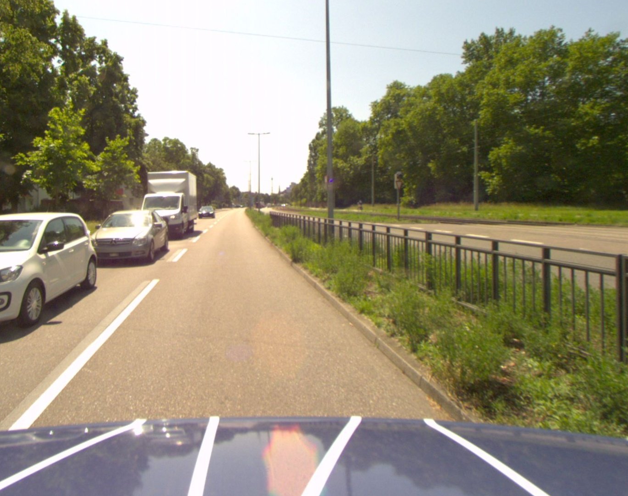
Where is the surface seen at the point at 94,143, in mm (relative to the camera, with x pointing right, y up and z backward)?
(-20505, 9633, -34900)

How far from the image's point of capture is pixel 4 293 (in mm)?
4552

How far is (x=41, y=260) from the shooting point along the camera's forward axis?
518cm

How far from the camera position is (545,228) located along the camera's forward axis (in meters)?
25.2

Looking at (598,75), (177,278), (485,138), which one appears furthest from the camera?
(485,138)

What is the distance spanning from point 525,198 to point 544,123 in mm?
12450

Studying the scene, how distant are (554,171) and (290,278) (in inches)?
2359

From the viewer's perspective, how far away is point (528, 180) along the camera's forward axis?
59.9 m

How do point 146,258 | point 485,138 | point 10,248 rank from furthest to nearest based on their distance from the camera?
point 485,138
point 146,258
point 10,248

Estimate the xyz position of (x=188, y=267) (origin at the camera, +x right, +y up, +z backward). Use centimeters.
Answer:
(-338, -53, -1070)

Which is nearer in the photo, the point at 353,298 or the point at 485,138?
the point at 353,298

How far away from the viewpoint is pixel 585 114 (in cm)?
5584

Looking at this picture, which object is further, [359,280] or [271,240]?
[271,240]

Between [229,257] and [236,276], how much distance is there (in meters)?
3.39

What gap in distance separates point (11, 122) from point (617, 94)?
240ft

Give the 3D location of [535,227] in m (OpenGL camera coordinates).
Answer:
(11.54, 1.31, -26.56)

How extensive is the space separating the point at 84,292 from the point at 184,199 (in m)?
13.1

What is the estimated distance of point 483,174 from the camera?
61.5m

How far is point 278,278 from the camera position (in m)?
9.28

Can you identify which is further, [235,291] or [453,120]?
[453,120]

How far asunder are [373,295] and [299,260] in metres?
3.26

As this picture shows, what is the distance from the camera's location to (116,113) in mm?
32996

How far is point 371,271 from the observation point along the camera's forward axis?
815 centimetres
